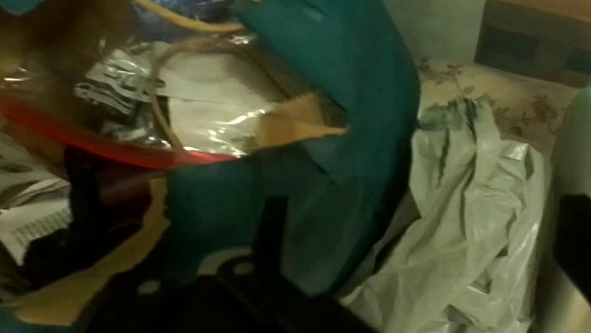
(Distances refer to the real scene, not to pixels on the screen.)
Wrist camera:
Distance of the spot at pixel column 285, row 90 relative to the spot at pixel column 153, row 226?
Answer:
About 0.116 metres.
How far does the spot at pixel column 53, row 76 lie from the point of view of this shot?
Answer:
About 0.381 metres.
Which lies at the greater depth: the spot at pixel column 153, row 226 or the spot at pixel column 65, row 31?
Answer:
The spot at pixel column 65, row 31.
What depth does the camera see the spot at pixel column 507, row 46 at?
Answer:
About 0.507 metres.
